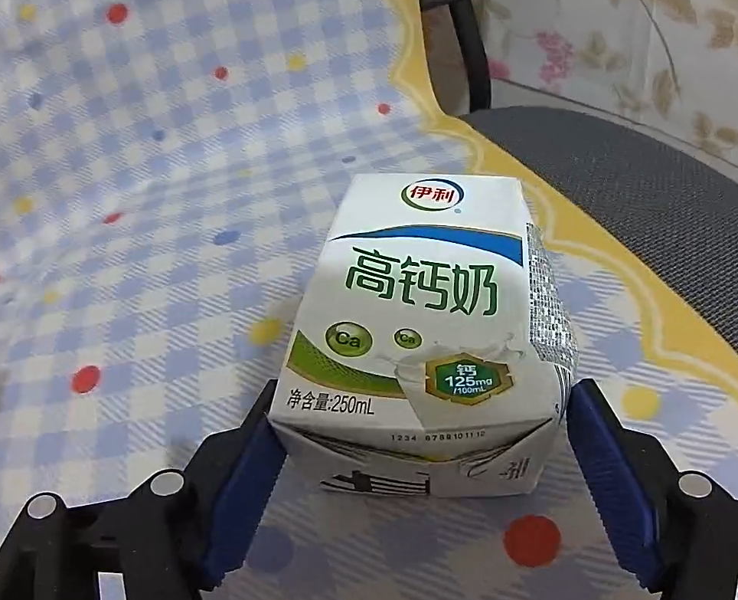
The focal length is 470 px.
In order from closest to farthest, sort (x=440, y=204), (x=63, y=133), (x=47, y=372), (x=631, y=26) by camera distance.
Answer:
(x=440, y=204) < (x=47, y=372) < (x=63, y=133) < (x=631, y=26)

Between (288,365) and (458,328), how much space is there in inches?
1.72

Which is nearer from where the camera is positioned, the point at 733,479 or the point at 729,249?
the point at 733,479

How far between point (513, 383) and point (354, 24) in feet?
0.96

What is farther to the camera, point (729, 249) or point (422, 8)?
point (422, 8)

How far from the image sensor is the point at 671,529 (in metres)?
0.06

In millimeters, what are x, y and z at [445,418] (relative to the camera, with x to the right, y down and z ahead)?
(16, 26, 100)

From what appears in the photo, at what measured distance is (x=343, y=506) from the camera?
128 mm

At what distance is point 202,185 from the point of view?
11.83 inches

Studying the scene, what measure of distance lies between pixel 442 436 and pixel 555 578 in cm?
5.4

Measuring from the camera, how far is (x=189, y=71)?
0.29 metres

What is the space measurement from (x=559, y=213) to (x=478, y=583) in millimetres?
167

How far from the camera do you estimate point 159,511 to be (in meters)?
0.07

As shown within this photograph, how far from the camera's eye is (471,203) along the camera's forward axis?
0.15 m

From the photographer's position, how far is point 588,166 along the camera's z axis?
232mm

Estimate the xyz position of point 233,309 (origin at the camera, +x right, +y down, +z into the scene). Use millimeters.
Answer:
(-59, 4, 199)

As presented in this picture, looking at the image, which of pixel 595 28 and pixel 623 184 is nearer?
pixel 623 184

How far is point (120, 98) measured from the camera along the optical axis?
283 mm

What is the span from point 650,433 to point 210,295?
184 millimetres

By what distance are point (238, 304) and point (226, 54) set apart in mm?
198

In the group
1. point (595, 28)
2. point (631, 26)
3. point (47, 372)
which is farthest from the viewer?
point (595, 28)

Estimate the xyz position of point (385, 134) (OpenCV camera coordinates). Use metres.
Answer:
(0.010, -0.115, 0.315)

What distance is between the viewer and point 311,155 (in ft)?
1.02
